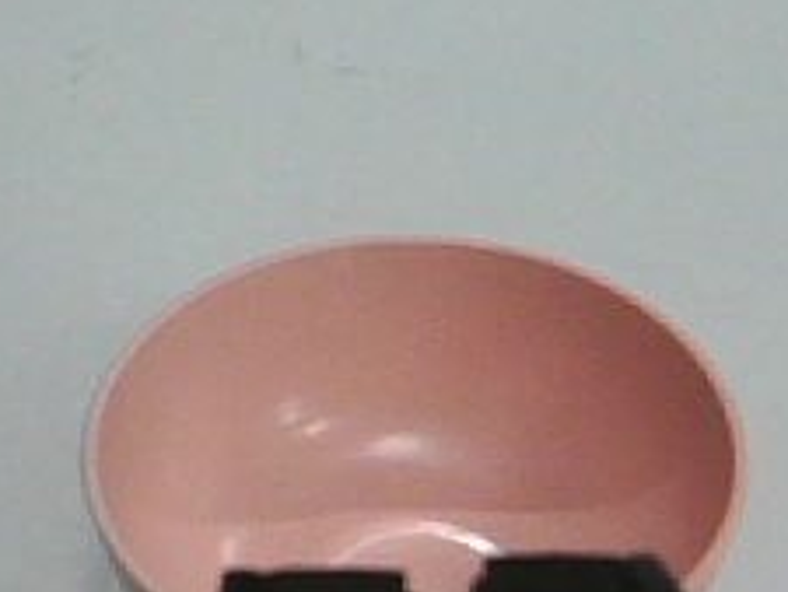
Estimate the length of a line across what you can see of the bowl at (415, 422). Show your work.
Real span: about 13.2 cm
Edge pixels: (93, 411), (739, 494)
Span in the image = sqrt((739 - 93)^2 + (494 - 411)^2) = 651 px
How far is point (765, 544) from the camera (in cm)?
40.6
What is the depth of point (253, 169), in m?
0.534
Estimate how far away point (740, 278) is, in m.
0.489
